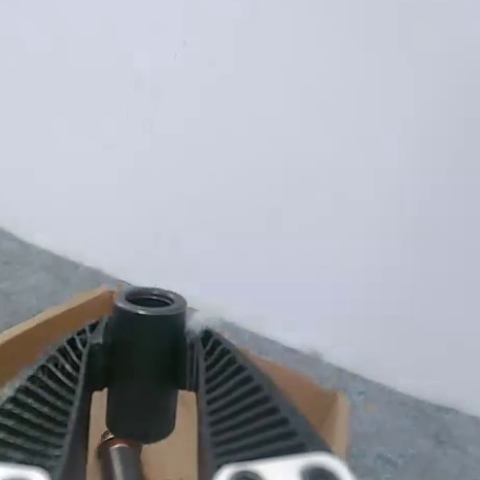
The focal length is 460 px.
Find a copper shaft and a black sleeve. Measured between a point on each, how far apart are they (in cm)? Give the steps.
Copper shaft: pixel (113, 454), depth: about 19.5 cm
Black sleeve: pixel (144, 382), depth: about 11.0 cm
Gap in the image plane: about 6.0 cm
Depth gap = 19.5 - 11.0 = 8.5 cm
Straight-line distance = sqrt(gap in the image plane^2 + depth gap^2) = sqrt(6.0^2 + 8.5^2) = 10.4 cm
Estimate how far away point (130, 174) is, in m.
0.38
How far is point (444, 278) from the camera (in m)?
0.33
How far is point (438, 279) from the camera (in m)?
0.33
